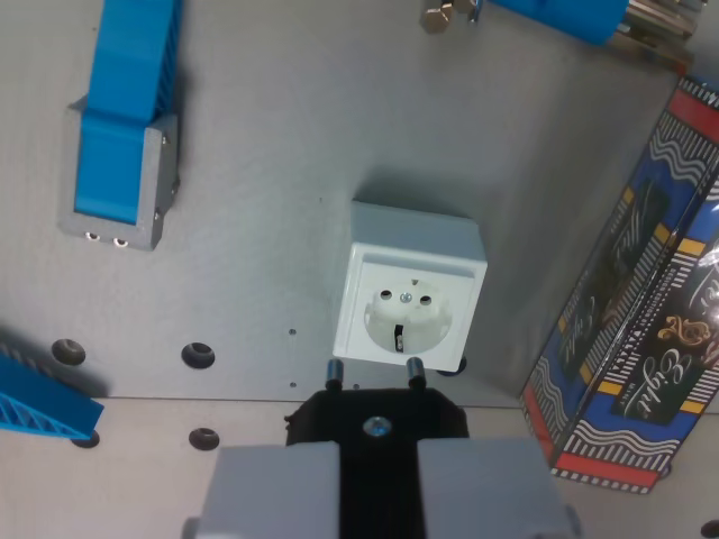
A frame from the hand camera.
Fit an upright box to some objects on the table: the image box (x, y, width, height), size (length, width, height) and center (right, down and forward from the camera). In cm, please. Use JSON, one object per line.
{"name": "white power socket", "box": [334, 202, 154, 170], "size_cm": [6.1, 6.0, 5.0], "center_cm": [2.2, 0.6, 32.5]}

